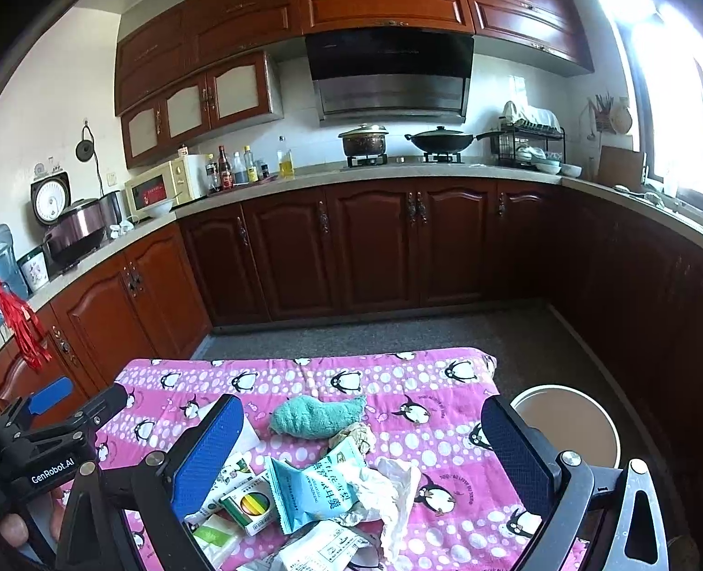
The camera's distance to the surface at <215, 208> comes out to 1.24 m.
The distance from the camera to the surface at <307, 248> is 1.34 m.
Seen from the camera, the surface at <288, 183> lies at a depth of 1.20 m.
